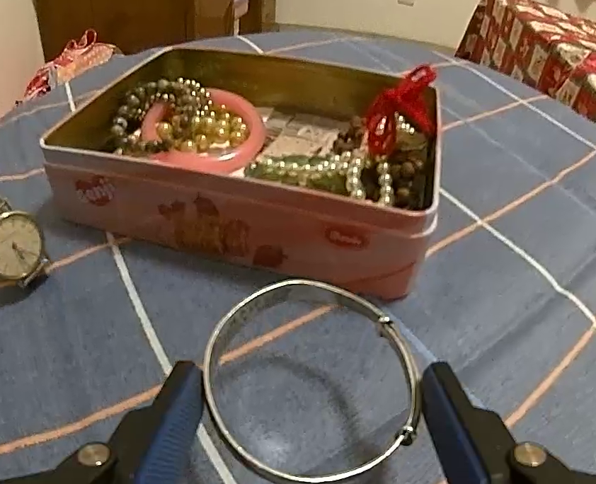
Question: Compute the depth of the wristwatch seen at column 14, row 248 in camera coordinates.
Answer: 164mm.

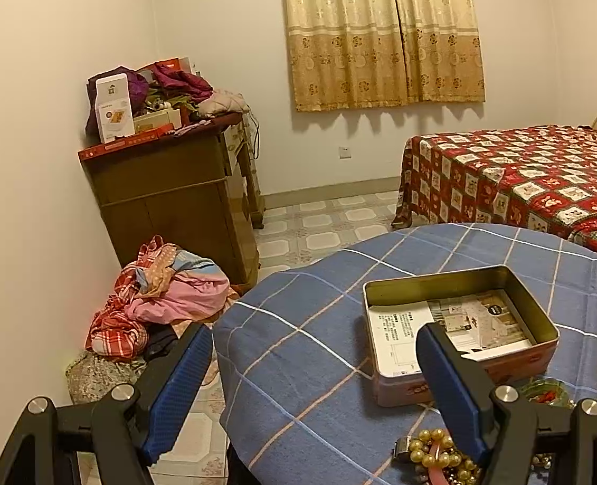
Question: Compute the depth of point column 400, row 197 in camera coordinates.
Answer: 1674mm.

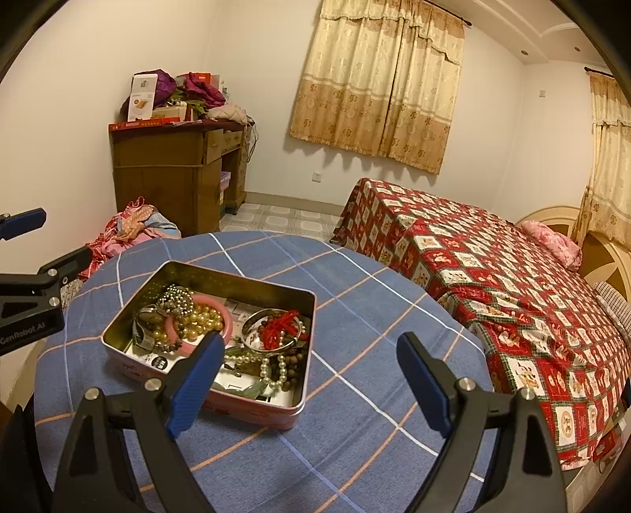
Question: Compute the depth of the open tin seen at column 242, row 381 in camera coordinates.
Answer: 214mm.

